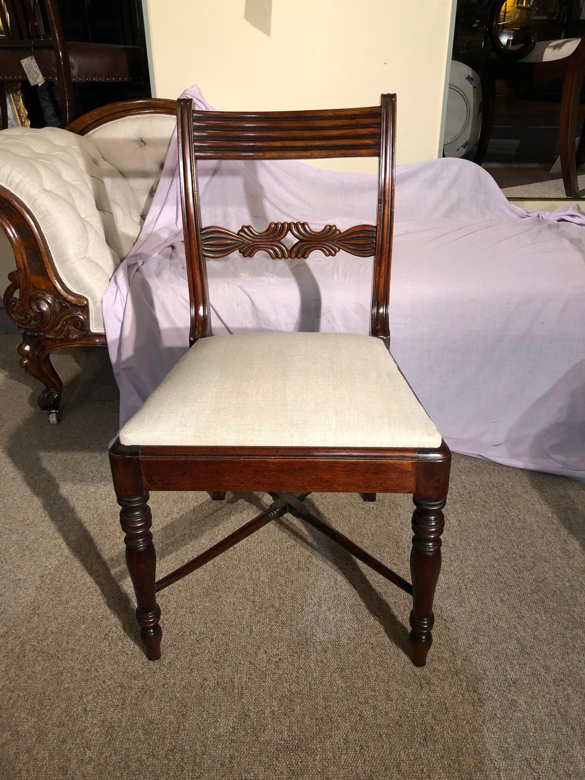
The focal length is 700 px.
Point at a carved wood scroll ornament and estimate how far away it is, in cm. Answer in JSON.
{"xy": [276, 246], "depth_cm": 141.5}
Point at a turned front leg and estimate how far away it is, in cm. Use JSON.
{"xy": [424, 574], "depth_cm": 114.8}
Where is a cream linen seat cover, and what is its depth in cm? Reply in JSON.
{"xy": [284, 396], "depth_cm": 112.7}
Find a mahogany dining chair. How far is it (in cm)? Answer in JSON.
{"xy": [274, 387], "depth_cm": 114.8}
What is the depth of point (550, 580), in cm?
143.4
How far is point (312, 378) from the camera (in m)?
1.170
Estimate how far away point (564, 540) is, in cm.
154.9
